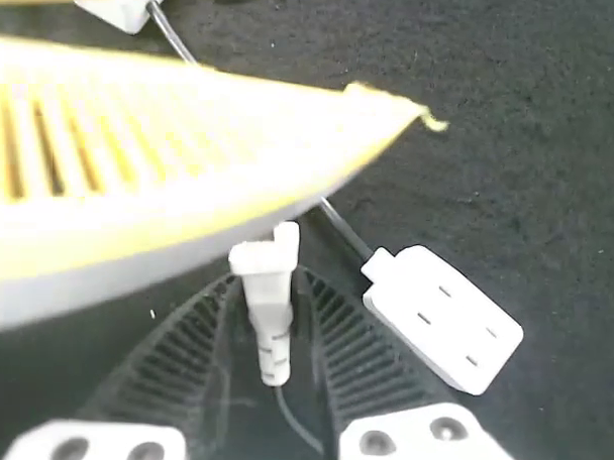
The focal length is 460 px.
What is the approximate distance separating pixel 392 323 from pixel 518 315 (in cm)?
5.7

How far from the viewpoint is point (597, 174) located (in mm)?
193

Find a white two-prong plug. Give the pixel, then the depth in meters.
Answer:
[269, 324], 0.120 meters

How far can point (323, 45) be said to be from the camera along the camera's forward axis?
0.193 m

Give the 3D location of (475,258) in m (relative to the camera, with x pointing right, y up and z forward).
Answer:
(0.066, -0.011, 0.180)

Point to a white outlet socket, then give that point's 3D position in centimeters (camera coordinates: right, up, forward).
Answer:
(443, 314), at (4.6, -2.8, 15.4)

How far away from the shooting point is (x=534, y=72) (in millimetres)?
200

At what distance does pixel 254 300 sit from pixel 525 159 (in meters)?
0.137

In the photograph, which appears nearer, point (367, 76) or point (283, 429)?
point (283, 429)

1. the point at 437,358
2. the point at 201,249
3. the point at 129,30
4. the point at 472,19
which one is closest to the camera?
the point at 201,249

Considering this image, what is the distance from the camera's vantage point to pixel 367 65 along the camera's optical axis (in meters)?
0.193

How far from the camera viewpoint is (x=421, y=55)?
197mm

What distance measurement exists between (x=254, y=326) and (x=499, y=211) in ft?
0.380

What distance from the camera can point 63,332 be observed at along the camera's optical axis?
0.161 m

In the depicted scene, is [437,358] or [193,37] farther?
[193,37]

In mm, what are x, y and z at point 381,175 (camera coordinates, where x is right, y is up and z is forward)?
(30, 22, 184)

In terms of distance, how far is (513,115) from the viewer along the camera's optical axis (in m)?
0.195

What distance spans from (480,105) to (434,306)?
0.093 metres

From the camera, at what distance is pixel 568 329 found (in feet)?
0.582
